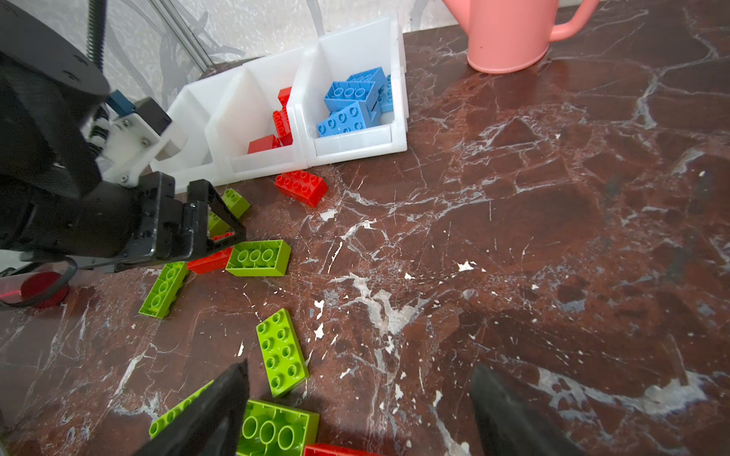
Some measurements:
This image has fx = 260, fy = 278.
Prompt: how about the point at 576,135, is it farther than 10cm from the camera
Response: Yes.

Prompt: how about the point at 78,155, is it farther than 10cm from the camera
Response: Yes.

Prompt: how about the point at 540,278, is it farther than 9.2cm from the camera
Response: Yes.

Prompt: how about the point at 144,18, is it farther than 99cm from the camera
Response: No.

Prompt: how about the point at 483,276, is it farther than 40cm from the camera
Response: No.

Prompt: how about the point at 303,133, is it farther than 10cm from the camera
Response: Yes.

